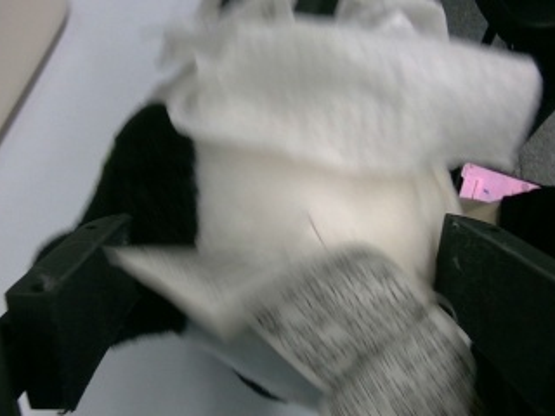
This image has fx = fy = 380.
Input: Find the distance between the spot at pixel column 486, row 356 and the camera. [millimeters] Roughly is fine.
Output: ~80 mm.
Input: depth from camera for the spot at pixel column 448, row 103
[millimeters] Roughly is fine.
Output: ~83 mm.
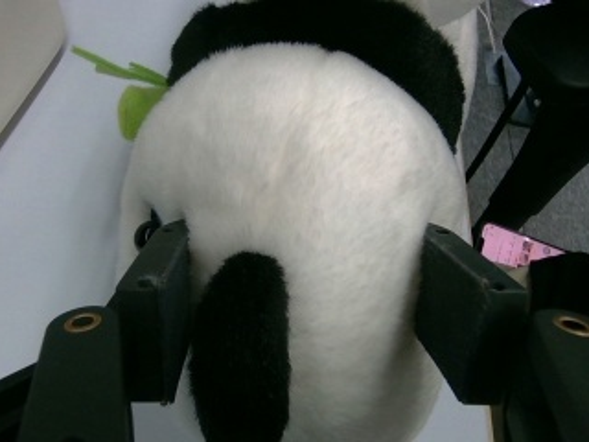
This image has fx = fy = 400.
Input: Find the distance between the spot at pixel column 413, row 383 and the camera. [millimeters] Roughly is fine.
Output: ~95 mm.
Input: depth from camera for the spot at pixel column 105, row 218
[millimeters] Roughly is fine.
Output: ~219 mm.
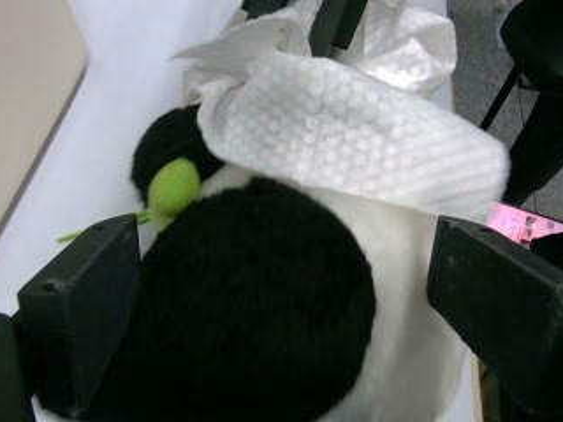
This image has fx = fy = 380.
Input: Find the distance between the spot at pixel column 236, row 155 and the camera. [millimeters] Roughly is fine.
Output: ~112 mm.
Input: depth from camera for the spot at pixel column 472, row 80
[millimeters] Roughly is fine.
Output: ~1227 mm.
